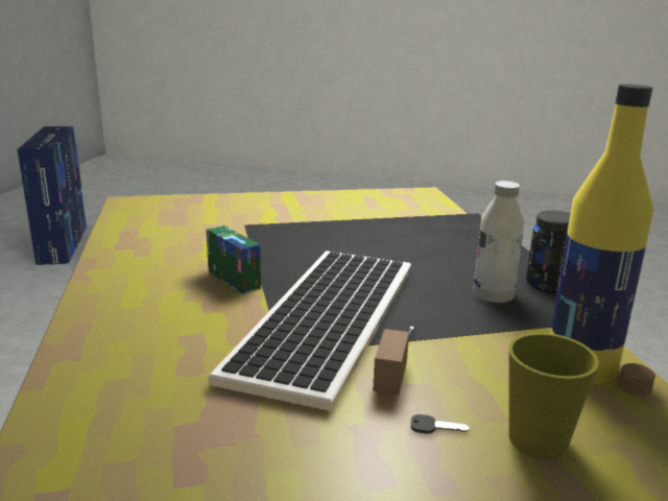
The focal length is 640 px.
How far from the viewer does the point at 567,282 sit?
25.68 inches

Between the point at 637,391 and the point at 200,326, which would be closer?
the point at 637,391

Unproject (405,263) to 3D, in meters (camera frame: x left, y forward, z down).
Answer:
(-0.103, 0.919, 0.019)

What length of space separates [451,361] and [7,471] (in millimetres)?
434

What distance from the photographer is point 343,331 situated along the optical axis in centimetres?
72.4

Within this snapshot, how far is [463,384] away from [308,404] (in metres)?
0.166

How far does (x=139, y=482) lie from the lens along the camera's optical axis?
0.521 metres

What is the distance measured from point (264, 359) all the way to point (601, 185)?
1.235 ft

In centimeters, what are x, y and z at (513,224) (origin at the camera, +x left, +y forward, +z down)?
(-22.5, 80.0, -3.2)

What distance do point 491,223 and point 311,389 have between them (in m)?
0.335

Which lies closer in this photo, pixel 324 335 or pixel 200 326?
pixel 324 335

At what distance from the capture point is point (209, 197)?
4.062 feet

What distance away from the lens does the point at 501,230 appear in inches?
31.58

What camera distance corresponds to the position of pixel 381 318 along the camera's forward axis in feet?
2.539

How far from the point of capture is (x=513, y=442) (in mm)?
570

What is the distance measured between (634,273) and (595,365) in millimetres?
144

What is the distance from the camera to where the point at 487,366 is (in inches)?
27.28

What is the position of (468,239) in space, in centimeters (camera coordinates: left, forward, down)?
(-22.2, 105.7, -1.8)

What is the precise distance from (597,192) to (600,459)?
246 millimetres

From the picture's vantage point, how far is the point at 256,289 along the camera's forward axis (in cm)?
85.8
